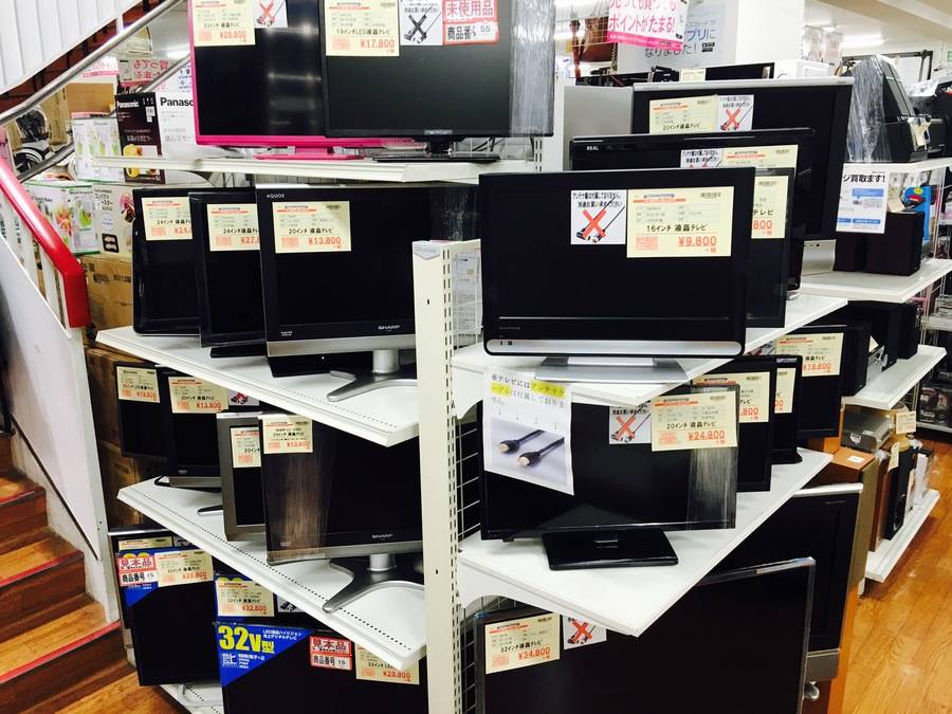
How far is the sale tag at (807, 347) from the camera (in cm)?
180.0
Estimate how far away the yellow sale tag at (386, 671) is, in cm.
195.0
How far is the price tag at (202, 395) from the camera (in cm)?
211.0
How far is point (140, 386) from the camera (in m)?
2.37
